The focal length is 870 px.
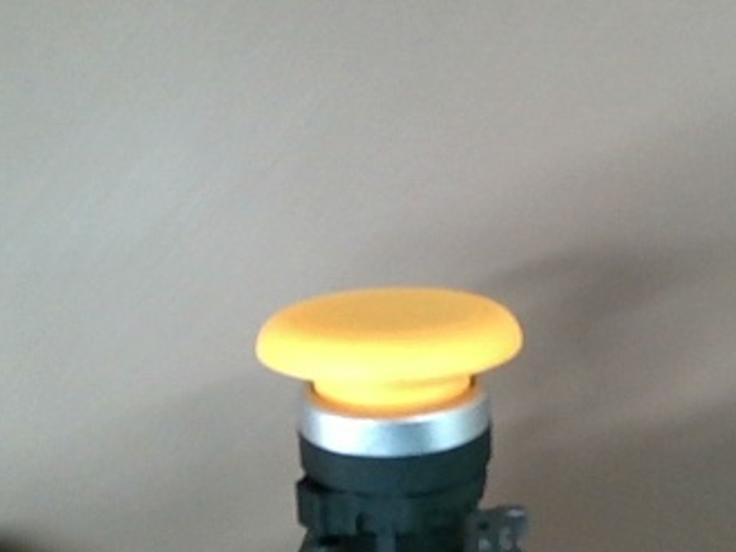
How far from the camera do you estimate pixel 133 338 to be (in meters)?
0.225

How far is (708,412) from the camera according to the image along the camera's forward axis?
0.204 m

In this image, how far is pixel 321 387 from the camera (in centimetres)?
12.5

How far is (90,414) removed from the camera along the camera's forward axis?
229mm

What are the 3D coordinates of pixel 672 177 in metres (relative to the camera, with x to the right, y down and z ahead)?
(0.072, -0.023, 0.201)

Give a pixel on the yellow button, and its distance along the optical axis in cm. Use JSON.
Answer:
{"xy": [390, 486], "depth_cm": 12.0}

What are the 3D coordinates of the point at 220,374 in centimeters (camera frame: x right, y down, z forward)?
(-3.7, 2.5, 22.3)

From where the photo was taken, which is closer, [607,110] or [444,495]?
[444,495]

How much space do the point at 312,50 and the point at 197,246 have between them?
55 mm

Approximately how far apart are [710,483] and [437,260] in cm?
8.8

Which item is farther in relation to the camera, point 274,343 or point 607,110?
point 607,110

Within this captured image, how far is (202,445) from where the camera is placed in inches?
8.86

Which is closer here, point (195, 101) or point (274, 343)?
point (274, 343)

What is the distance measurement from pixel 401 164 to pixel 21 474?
128 millimetres

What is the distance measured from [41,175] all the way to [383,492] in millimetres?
143

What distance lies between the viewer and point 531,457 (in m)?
0.212

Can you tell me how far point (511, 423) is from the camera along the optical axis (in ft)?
0.696

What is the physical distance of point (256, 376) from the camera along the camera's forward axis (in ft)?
0.726
